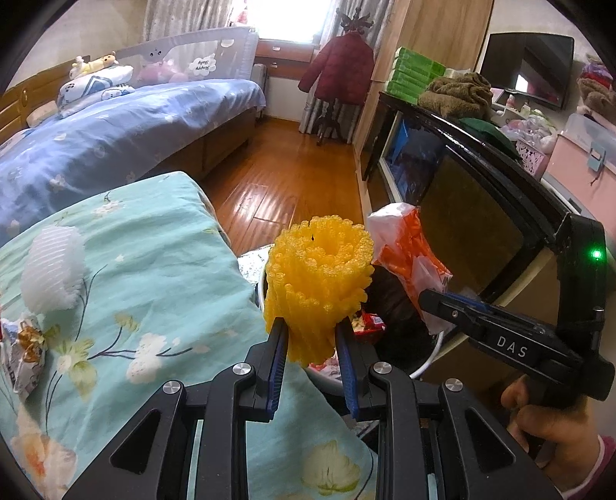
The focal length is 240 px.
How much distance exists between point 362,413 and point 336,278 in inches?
2.09

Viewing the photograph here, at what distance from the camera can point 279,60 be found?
172.7 centimetres

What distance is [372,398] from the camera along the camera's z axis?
6.6cm

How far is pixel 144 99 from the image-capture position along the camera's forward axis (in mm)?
509

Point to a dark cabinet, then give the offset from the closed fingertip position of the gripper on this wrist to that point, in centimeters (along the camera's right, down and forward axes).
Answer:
(481, 185), offset (31.8, -18.2, 21.7)

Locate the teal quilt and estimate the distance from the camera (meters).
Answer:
(154,269), 0.168 meters

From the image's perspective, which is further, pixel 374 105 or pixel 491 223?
pixel 374 105

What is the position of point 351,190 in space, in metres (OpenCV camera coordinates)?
(0.253, -0.454, 1.437)

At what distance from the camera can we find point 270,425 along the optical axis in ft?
0.382

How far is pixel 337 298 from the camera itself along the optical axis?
0.100m

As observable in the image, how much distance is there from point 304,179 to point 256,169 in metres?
0.305

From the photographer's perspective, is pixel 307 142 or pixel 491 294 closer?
pixel 491 294

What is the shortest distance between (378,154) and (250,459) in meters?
1.272

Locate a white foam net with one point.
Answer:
[52, 269]

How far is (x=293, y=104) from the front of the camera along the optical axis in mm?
2084

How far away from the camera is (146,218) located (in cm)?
20.3

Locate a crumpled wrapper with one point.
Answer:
[23,354]

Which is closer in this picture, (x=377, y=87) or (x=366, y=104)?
(x=377, y=87)

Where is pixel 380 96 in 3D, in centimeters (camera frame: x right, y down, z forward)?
(44.3, -106.2, 120.4)

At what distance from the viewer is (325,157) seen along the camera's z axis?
1748mm

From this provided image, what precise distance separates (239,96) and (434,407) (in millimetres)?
1461

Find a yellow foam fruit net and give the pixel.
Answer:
[320, 285]
